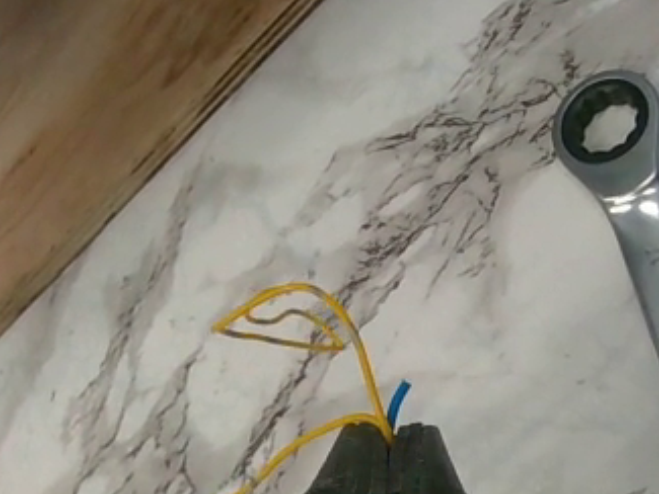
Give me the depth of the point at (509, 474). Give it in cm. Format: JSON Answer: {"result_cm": 22.0}
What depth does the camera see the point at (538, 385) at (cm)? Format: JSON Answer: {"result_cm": 22.3}
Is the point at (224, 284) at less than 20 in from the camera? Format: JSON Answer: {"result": true}
